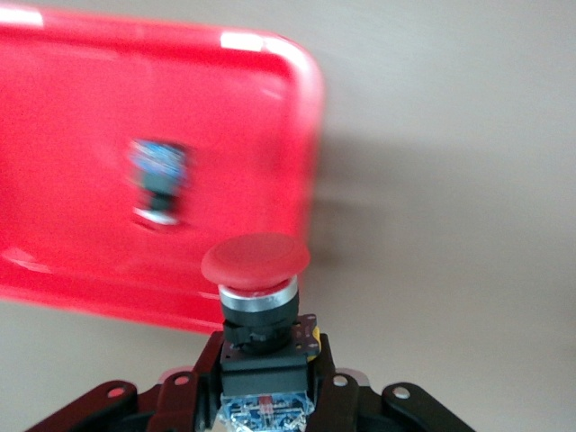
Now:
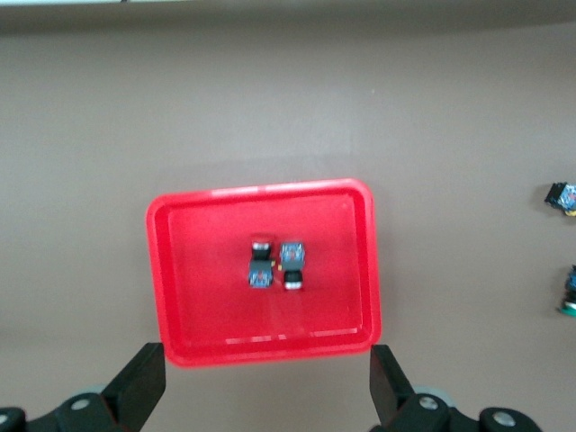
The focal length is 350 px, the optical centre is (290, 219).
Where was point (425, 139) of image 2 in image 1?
out of view
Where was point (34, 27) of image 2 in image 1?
out of view
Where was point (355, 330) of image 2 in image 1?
hidden
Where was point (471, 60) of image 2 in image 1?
out of view
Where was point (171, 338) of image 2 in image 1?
out of view
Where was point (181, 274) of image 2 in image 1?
out of view
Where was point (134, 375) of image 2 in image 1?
on the gripper
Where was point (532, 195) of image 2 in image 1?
out of view
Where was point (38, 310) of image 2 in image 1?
out of view
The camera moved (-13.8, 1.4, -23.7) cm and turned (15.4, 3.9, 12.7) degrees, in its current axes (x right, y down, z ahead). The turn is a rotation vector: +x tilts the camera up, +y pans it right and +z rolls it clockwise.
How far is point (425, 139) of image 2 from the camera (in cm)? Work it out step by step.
Match in image 1: out of view, so can't triangulate
Depth by eye ~ 52.2 cm
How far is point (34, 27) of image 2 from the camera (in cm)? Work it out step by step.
Match in image 1: out of view, so can't triangulate
Depth by eye ~ 50.0 cm
